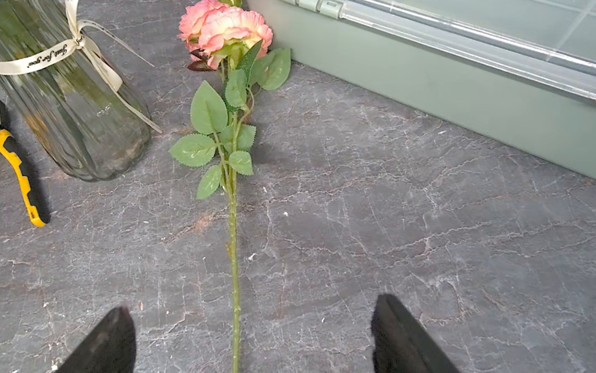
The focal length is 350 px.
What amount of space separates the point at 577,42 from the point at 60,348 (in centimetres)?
43.9

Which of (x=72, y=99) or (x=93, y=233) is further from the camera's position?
(x=93, y=233)

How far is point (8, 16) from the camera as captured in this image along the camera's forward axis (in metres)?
0.18

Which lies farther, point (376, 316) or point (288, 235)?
point (288, 235)

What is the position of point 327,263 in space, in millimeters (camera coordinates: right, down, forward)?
(22, 59, 319)

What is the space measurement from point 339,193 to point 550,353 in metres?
0.18

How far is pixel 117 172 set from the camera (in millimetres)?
328

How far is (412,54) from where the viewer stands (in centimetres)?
30.5

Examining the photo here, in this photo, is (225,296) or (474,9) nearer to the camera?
(474,9)

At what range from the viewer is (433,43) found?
0.28m

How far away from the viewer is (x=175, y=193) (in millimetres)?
338

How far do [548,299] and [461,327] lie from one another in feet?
0.24

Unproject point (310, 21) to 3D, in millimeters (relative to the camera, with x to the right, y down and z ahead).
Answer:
(11, -147, 323)

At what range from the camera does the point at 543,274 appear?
324 mm

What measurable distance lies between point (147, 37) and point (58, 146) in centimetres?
21.0

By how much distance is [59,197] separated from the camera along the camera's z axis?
1.087 feet

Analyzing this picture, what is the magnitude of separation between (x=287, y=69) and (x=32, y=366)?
344 mm

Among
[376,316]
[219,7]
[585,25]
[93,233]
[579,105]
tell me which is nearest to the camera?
[376,316]

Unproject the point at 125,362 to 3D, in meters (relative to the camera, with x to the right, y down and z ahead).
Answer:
(-0.045, 0.042, 0.092)

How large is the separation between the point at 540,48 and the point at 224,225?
27.7cm

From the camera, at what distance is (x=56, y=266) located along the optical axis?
1.004 ft

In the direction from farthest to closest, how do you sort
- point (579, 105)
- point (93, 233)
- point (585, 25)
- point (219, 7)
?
1. point (219, 7)
2. point (93, 233)
3. point (579, 105)
4. point (585, 25)

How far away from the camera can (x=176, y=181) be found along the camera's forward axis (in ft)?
1.13
